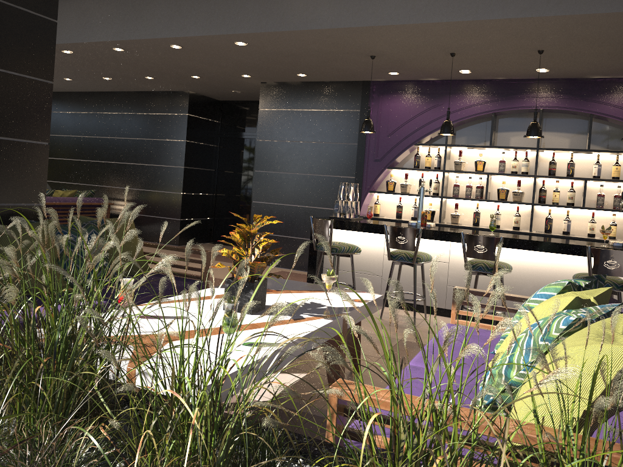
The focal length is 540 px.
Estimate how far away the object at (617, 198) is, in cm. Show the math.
Opposite edges: (618, 185), (616, 210)
Physical size ≈ 28.9 cm
Apparent size = √((618 − 616)² + (210 − 185)²) = 25 px
Distance from the camera = focal length × physical size / apparent size = 540 × 28.9 / 25 = 624.2 cm
